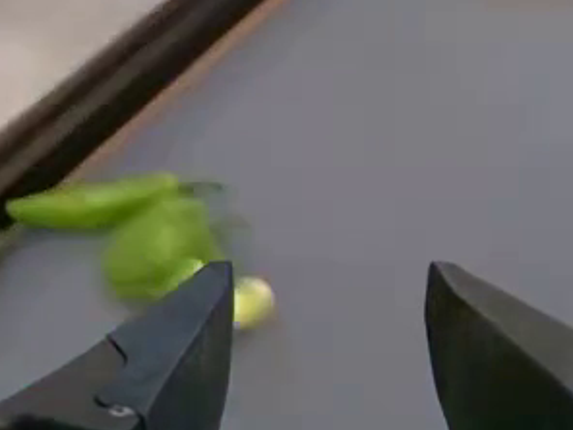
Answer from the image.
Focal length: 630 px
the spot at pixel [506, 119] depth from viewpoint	24.3cm
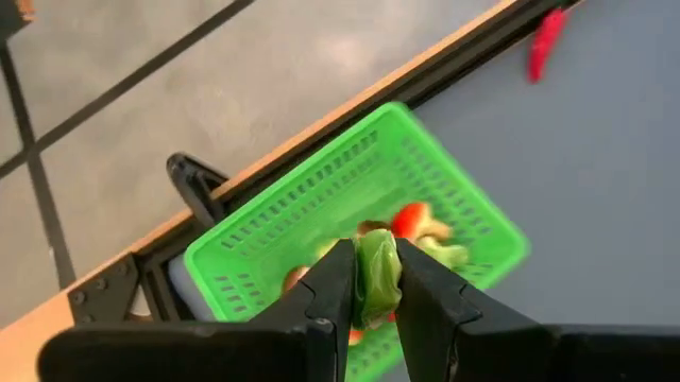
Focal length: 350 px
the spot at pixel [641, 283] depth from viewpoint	20.5cm
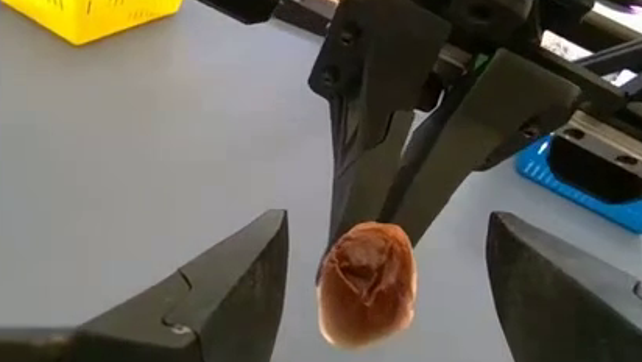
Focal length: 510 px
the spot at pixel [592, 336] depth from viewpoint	6.4cm
